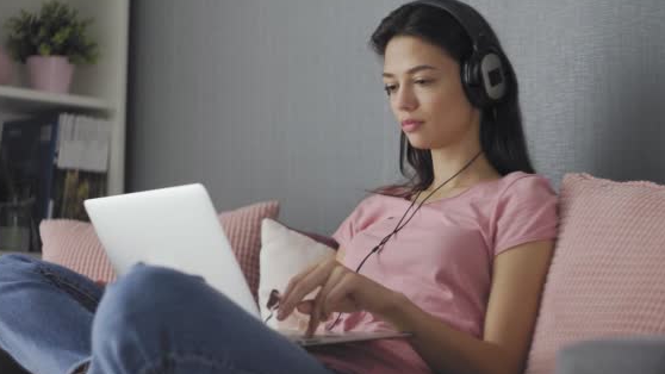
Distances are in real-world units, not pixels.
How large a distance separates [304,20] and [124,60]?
0.75 m

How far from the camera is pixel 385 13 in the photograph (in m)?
2.21

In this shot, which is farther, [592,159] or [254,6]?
[254,6]

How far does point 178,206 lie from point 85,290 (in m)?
0.26

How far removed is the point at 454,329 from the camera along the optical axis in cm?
136

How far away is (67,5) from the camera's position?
3.05 metres

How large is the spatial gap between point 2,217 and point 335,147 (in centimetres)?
106

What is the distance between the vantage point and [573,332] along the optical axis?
1.33m

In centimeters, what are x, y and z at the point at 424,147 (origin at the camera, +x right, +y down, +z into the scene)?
(15, -7, 173)

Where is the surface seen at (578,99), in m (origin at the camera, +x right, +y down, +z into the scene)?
(0.42, -0.15, 1.77)

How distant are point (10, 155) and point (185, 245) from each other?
1712 millimetres

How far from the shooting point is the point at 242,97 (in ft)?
8.56

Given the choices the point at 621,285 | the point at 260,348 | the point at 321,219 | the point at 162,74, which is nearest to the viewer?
the point at 260,348

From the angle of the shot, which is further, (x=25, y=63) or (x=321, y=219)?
(x=25, y=63)

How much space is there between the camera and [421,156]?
1903 mm

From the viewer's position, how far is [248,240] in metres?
2.02

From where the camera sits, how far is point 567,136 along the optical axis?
179cm

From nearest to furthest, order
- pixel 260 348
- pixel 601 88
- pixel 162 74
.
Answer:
pixel 260 348 → pixel 601 88 → pixel 162 74

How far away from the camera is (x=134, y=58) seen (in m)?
3.03

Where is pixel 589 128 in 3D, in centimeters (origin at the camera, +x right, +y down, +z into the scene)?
(44, -10, 175)

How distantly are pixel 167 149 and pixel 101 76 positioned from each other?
1.15 feet

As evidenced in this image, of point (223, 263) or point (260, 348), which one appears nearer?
point (260, 348)

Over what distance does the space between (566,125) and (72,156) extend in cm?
157
